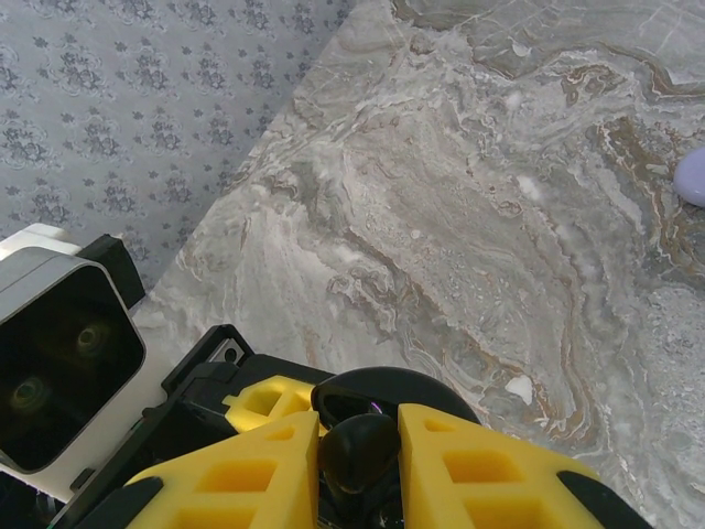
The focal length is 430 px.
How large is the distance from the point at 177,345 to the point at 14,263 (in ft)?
1.630

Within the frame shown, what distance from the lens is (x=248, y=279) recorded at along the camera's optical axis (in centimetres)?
54.7

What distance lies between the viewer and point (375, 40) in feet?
2.037

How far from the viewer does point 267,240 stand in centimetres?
55.9

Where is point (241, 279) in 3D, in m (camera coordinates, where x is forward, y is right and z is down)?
(0.554, -0.144, 0.019)

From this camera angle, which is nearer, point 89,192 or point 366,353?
point 366,353

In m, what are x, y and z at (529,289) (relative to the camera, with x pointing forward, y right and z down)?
(0.353, 0.144, 0.020)

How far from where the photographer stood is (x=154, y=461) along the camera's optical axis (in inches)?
5.17

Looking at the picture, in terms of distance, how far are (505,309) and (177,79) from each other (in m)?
0.553

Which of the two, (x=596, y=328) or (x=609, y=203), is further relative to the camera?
(x=609, y=203)

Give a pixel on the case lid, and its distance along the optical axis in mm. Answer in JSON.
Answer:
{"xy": [413, 386], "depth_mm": 104}

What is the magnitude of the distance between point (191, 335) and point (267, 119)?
388 mm

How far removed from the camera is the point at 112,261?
0.418 ft

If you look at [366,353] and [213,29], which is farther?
[213,29]

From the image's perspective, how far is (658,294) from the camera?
30.2cm

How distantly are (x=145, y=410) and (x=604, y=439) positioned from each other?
28.4 cm

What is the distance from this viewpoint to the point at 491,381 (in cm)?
33.8

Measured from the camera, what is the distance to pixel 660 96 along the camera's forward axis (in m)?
0.360
